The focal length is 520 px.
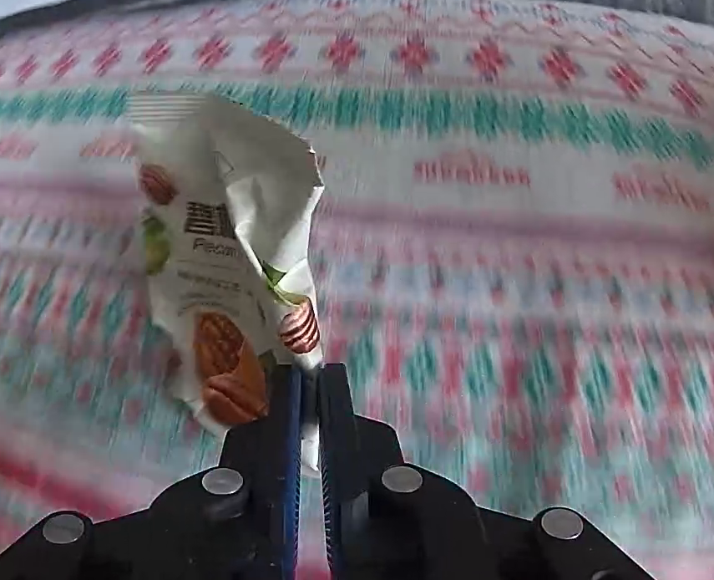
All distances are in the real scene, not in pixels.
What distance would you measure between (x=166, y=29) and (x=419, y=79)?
0.374ft

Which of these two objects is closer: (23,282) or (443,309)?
(443,309)

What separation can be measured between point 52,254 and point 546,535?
0.600 ft

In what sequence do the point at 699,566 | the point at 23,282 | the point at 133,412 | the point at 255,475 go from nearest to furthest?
the point at 255,475, the point at 699,566, the point at 133,412, the point at 23,282

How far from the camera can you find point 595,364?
0.134 meters

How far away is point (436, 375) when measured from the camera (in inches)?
5.51

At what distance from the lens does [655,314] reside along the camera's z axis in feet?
0.444

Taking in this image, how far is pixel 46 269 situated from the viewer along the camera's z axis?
6.61 inches

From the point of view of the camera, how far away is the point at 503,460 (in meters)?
0.129

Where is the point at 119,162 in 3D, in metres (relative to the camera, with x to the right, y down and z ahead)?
(-0.091, -0.048, 0.179)

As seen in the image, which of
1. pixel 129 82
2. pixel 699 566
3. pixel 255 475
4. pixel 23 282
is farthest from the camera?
pixel 129 82

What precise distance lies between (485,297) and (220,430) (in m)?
0.084

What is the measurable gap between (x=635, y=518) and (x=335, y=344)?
0.100 m

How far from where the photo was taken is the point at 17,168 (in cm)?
18.7

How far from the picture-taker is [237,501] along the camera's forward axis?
0.076 metres

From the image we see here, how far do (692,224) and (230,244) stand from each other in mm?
143

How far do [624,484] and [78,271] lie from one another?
18.8 cm

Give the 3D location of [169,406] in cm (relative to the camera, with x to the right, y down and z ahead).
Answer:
(-5.6, 3.6, 14.6)

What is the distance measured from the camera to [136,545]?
0.067m

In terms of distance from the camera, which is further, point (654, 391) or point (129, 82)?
point (129, 82)

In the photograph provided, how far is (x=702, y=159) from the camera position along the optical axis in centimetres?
14.9

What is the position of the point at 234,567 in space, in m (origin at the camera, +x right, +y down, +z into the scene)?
(-0.017, 0.041, 0.066)
